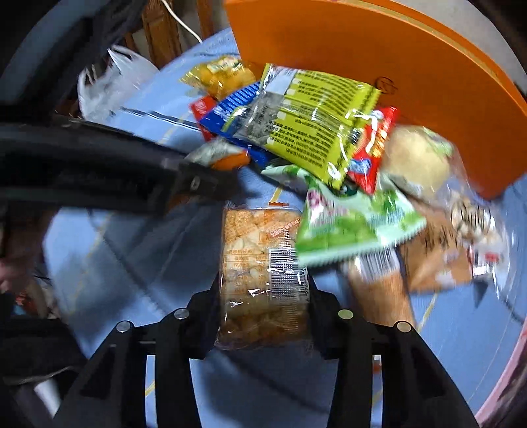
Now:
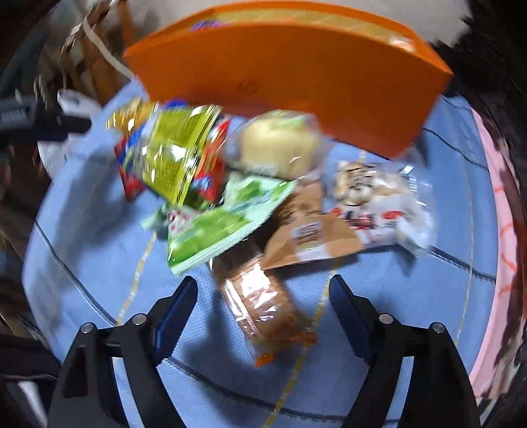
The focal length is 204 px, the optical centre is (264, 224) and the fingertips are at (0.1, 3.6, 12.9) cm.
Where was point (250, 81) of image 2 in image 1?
[392, 82]
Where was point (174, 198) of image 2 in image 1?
[325, 177]
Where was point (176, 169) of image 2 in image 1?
[332, 140]
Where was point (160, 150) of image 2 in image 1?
[307, 114]
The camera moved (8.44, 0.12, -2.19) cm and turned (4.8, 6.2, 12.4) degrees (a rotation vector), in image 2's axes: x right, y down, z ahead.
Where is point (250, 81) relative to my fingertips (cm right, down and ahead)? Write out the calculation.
Same point in image 1: (392, 82)
Lens distortion: too large to triangulate
Depth ≈ 15.1 cm
Right of the camera ≈ -1.3 cm
Down from the camera ≈ -13.0 cm
Offset = (right, down, depth) - fingertips = (-1.3, -13.0, 15.1) - (0.1, 3.6, 12.9) = (-1.4, -16.6, 2.2) cm
Is that point where the fingertips would close? no
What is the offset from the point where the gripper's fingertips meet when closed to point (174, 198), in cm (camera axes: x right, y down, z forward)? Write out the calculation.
Same point in image 1: (325, 177)
Lens distortion: small
Corrected for the turn = (325, 177) rotated by (-4.8, -6.2, -12.4) degrees = (292, 186)
Shift in x = 292 - 174 = 118 px
Pixels from centre = 292 - 264 = 28 px
Depth = (focal length × move right - pixels from centre × move ahead) / shift = (204 × 8.44 - 28 × (-2.19)) / 118 = (1721.76 - (-61.32)) / 118 = 1783.08 / 118 = 15.1 cm
Right of the camera ≈ -7.2 cm
Down from the camera ≈ -2.1 cm
Offset = (right, down, depth) - fingertips = (-7.2, -2.1, 15.1) - (0.1, 3.6, 12.9) = (-7.3, -5.7, 2.2) cm
Is that point where the fingertips would close? no
